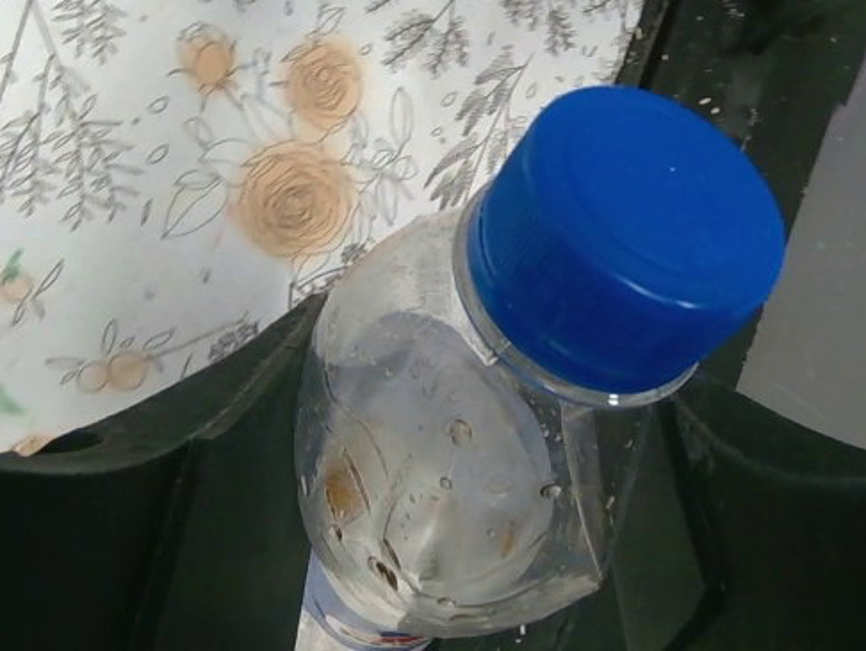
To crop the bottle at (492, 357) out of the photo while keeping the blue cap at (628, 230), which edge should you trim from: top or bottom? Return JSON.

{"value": "bottom"}

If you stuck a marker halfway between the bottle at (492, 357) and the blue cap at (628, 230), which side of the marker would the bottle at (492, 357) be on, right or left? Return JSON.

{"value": "left"}

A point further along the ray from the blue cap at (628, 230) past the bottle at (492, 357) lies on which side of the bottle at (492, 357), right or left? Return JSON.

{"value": "left"}

